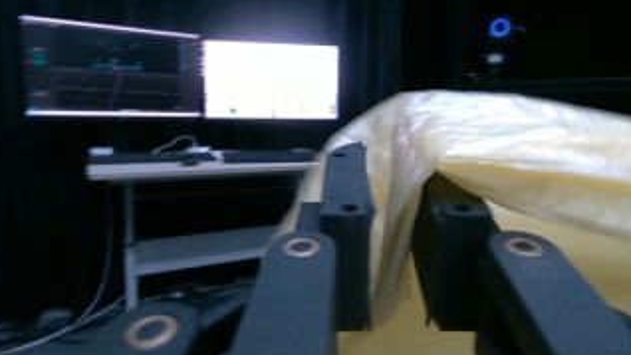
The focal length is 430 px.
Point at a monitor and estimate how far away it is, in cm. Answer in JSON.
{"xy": [110, 72], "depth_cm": 160.4}
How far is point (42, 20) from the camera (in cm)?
148.2
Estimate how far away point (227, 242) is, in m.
1.931
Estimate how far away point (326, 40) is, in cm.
227.1
